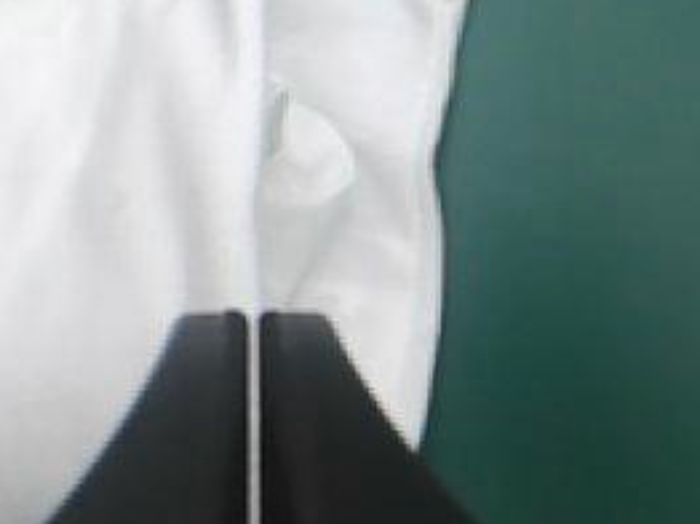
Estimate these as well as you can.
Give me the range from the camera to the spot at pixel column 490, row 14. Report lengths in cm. 26 centimeters.
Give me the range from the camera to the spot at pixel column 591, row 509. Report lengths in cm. 25 centimeters.
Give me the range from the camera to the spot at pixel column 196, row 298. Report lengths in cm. 24 centimeters.
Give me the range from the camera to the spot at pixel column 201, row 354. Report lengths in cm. 11 centimeters.
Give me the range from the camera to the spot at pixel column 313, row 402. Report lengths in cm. 10 centimeters.
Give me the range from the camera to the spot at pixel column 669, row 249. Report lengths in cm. 25 centimeters.
